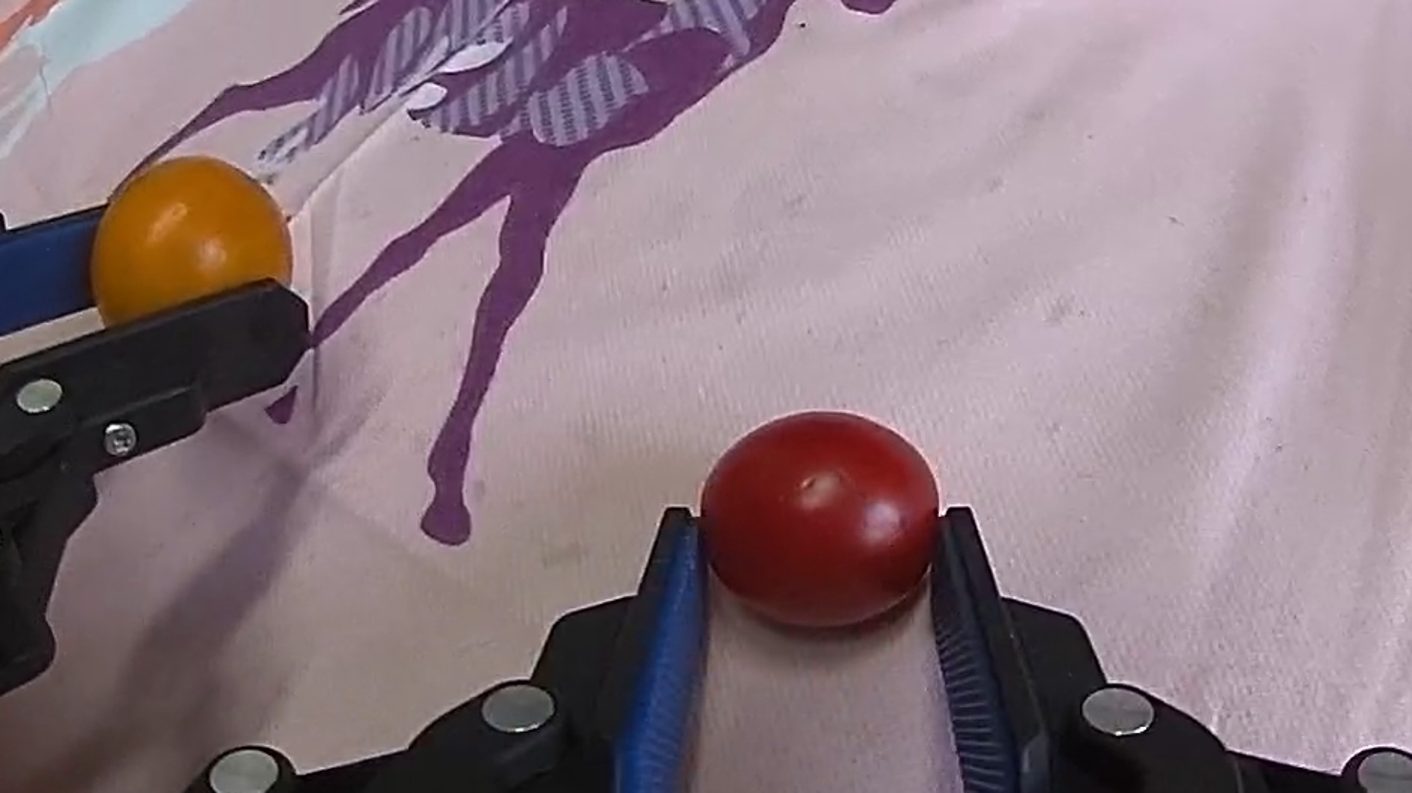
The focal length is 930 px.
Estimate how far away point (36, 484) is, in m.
0.082
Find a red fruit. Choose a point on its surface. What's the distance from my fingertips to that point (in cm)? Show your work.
Where the fingertips would meet: pixel (829, 559), depth ≈ 12.9 cm
Red fruit: pixel (820, 520), depth ≈ 11.1 cm
Forward = object depth - fingertip depth = 11.1 - 12.9 = -1.8 cm
Right of the fingertips ≈ -0.1 cm
Down from the fingertips ≈ -1.0 cm
Distance = sqrt(forward^2 + right^2 + down^2) = sqrt((-1.8)^2 + (-0.1)^2 + (-1.0)^2) = 2.1 cm
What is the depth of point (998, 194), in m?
0.174
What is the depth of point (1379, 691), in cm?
10.5
